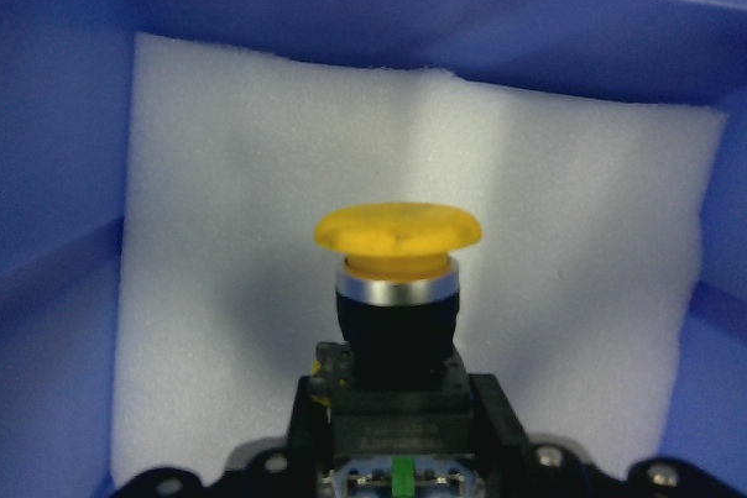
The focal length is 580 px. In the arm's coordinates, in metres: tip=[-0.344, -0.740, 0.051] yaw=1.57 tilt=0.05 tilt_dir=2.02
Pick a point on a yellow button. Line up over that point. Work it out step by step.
Yellow button: pixel (391, 241)
Where the gripper would land: (396, 408)
Gap right in the image ≈ -0.003 m
Gap up in the image ≈ 0.050 m
Image right, in the arm's axes = (cos(yaw), sin(yaw)) = (cos(1.57), sin(1.57)) = (0.001, 1.000)
Image up, in the arm's axes = (-sin(yaw), cos(yaw)) = (-1.000, 0.001)
Move = gap right × image right + gap up × image up = -0.003 × (0.001, 1.000) + 0.050 × (-1.000, 0.001) = (-0.050, -0.003) m
Goal = tip + move = (-0.344, -0.740) + (-0.050, -0.003) = (-0.394, -0.743) m
Distance to move = √((-0.050)² + (-0.003)²) = 0.050 m
Lined up to begin with (within 0.02 m)? 0.050 ≥ 0.02, so no
